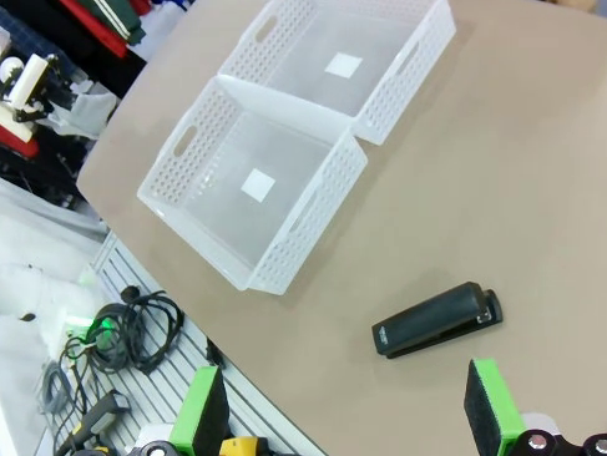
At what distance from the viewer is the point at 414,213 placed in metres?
0.47

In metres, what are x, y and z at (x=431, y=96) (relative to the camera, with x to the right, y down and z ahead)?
(0.152, -0.160, 0.516)

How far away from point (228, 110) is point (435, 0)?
13.66 inches

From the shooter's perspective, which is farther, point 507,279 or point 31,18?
point 31,18

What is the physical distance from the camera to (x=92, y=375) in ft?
2.87

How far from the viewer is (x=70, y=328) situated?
2.841 ft

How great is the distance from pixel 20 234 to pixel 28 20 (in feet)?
3.12

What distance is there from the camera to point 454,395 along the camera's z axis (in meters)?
0.38

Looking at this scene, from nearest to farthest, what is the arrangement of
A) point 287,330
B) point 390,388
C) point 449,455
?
point 449,455, point 390,388, point 287,330

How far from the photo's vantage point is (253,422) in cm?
64.8

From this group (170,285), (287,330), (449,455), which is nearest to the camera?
(449,455)

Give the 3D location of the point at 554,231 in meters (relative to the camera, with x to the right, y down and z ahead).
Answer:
(0.237, 0.001, 0.385)

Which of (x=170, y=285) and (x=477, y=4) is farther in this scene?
(x=170, y=285)

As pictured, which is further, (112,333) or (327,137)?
(112,333)

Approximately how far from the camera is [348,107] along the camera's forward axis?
580 millimetres

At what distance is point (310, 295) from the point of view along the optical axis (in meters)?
0.51

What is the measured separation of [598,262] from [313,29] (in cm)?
54.5

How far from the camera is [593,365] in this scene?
0.32 m

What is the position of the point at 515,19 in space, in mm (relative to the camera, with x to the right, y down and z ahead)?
(263, -269, 490)

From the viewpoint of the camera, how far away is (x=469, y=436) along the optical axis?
1.185ft

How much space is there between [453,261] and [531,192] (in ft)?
0.35

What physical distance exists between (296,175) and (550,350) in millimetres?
371

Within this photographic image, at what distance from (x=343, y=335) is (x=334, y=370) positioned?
1.51 inches
